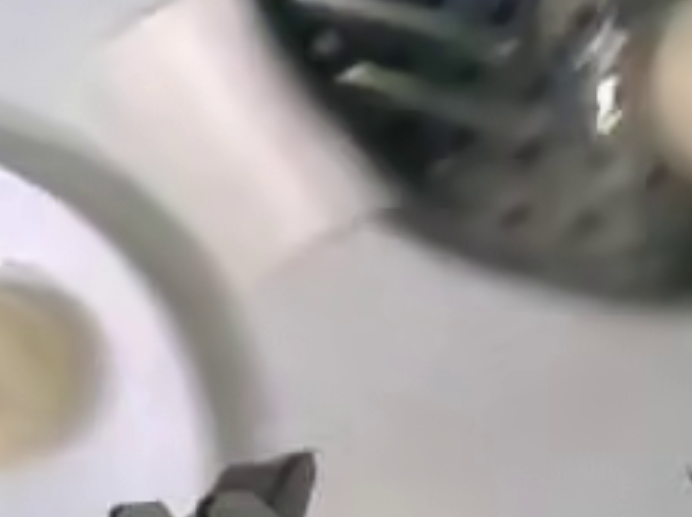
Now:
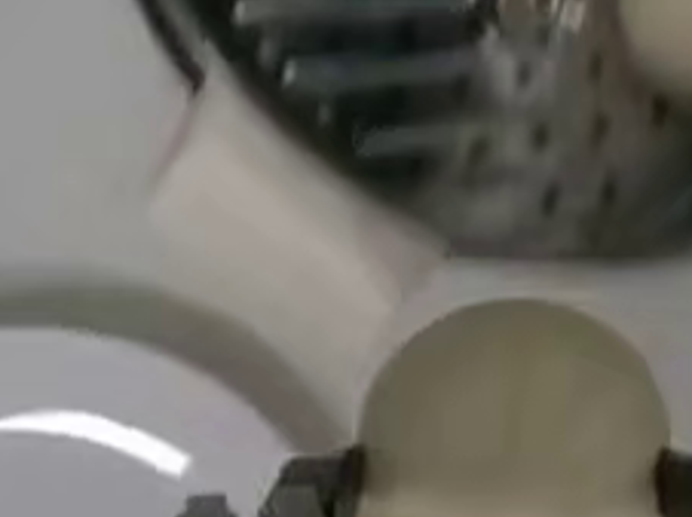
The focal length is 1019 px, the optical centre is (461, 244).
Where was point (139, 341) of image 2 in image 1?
[86, 224]
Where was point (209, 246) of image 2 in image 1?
[152, 112]
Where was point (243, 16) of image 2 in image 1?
out of view
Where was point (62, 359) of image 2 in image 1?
[3, 209]
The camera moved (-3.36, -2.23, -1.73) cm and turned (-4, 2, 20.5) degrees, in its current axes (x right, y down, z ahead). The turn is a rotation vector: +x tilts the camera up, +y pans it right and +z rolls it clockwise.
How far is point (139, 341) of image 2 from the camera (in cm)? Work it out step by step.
In image 1: (86, 224)
Lens distortion: small
Corrected for the turn = (86, 224) rotated by (4, -2, -20.5) degrees = (50, 294)
Shift in x = 50 - 139 = -89 px
Pixels from centre = 50 - 461 = -411 px
Depth = (focal length · move right - pixels from centre · move ahead) / shift = (1019 · (-3.36) - (-411) · (-1.73)) / (-89) = (-3423.84 - 711.03) / (-89) = -4134.87 / (-89) = 46.5 cm
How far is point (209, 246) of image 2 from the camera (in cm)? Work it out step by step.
In image 1: (152, 112)
Lens distortion: small
Corrected for the turn = (152, 112) rotated by (4, -2, -20.5) degrees = (71, 164)
Shift in x = 71 - 209 = -138 px
Pixels from centre = 71 - 461 = -390 px
Depth = (focal length · move right - pixels from centre · move ahead) / shift = (1019 · (-3.36) - (-390) · (-1.73)) / (-138) = (-3423.84 - 674.7) / (-138) = -4098.54 / (-138) = 29.7 cm
